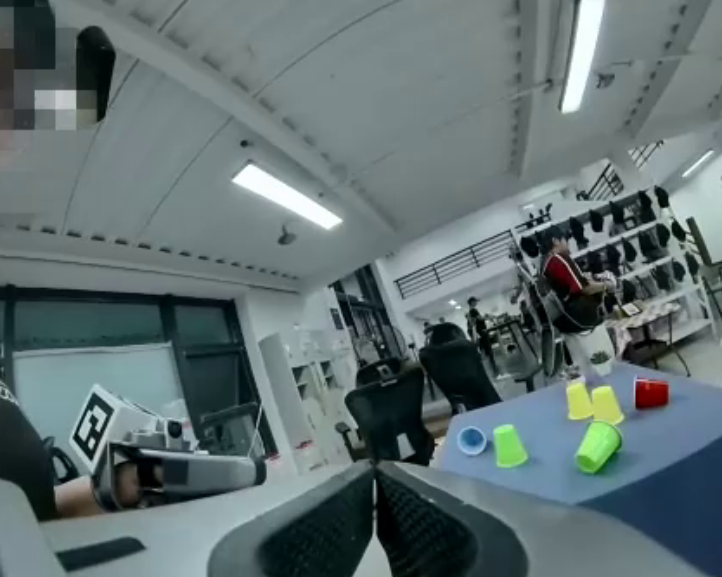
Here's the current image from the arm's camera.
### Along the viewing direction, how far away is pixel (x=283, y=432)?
115.9 inches

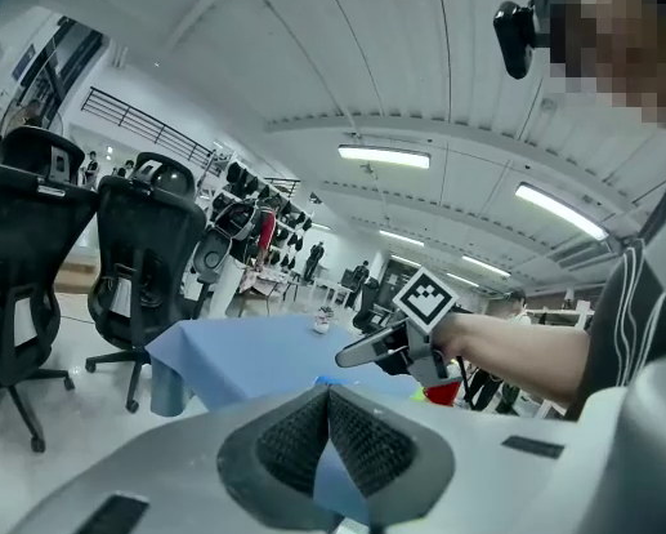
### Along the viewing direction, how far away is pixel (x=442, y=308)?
9.0 inches

